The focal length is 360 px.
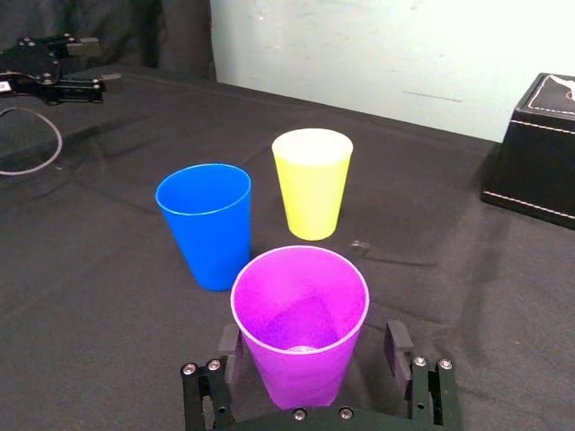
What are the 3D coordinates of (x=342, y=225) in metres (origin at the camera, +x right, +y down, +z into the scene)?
(0.048, 0.004, 0.329)

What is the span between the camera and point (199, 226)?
22.0 cm

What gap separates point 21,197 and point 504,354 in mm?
478

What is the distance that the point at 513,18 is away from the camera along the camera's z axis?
0.578 meters

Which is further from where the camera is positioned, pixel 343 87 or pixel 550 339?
pixel 343 87

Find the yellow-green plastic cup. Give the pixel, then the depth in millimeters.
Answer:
[311,183], 268 millimeters

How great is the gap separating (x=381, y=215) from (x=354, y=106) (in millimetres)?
573

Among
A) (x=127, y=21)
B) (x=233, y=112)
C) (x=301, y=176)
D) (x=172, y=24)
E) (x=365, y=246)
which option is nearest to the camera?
(x=301, y=176)

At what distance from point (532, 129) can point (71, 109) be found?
66.2cm

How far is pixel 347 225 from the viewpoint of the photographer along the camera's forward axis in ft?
1.080

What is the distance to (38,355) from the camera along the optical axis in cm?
23.3

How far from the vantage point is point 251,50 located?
37.25 inches

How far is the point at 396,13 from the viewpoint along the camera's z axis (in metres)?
0.682

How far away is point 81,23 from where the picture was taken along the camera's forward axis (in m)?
0.738

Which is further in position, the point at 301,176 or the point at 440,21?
the point at 440,21

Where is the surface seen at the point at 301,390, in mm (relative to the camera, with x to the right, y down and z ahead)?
(5, 82, 170)

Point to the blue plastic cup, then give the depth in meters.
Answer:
(205,224), 0.219 meters

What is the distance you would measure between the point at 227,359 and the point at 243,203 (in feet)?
0.343

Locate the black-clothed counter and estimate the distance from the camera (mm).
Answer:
(108, 297), 271 mm

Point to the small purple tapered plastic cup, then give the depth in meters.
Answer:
(300, 310), 0.213 meters

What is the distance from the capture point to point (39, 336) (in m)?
0.245
